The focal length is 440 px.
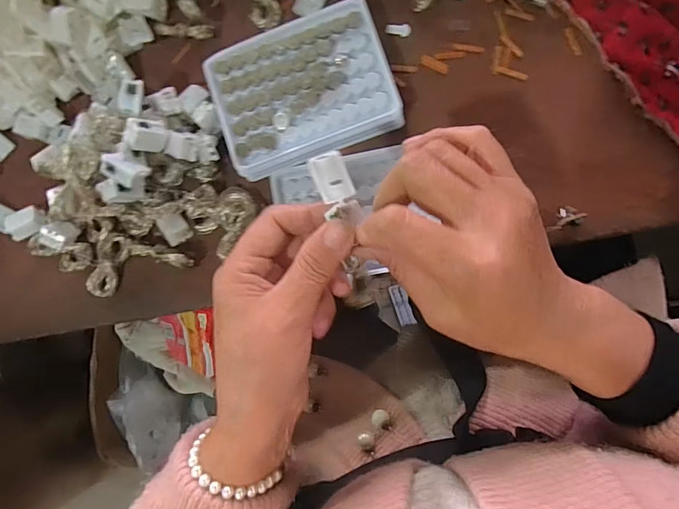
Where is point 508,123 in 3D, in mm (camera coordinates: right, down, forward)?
(128, -98, 327)

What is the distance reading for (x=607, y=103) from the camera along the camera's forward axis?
317mm

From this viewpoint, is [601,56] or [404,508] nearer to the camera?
[404,508]

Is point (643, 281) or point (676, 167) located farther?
point (643, 281)

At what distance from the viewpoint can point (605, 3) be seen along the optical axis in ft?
1.034

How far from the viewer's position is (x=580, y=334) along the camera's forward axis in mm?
234

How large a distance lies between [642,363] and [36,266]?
0.458 metres

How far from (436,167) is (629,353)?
15.1cm

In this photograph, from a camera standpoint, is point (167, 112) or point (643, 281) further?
point (643, 281)

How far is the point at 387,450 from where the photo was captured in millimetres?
359

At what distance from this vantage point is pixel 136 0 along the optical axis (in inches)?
14.43

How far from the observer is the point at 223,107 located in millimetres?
339

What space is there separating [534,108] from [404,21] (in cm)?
12.4

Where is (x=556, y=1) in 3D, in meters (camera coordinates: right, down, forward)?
(0.161, -0.187, 0.323)

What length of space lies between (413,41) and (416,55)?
1.3cm

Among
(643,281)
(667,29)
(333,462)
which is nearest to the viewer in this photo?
(667,29)

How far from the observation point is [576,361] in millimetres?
239

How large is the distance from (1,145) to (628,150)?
0.518 m

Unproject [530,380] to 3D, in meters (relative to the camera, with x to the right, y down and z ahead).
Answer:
(0.159, 0.105, 0.357)

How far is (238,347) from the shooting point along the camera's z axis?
23.4cm

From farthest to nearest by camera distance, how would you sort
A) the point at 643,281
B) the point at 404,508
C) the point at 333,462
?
the point at 643,281 → the point at 333,462 → the point at 404,508

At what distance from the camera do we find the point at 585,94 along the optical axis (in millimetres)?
319

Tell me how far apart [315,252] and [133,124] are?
0.179m
